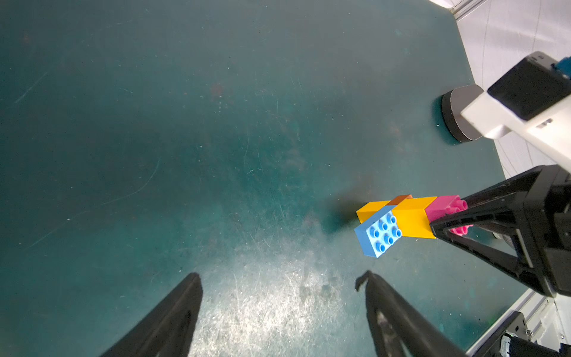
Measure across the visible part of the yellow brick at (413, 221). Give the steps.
True size ≈ 4.0 cm
Edges: (413, 236), (414, 198)
Apparent size = √((414 - 413)² + (236 - 198)²) = 38 px
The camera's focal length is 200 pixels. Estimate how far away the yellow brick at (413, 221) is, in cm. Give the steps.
Distance from the camera = focal length · true size / apparent size = 200 · 4.0 / 38 = 21.1 cm
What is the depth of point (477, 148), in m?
0.483
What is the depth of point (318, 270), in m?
0.244
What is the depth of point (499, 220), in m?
0.162
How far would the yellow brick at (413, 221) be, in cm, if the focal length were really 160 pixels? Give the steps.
Distance from the camera = focal length · true size / apparent size = 160 · 4.0 / 38 = 16.8 cm
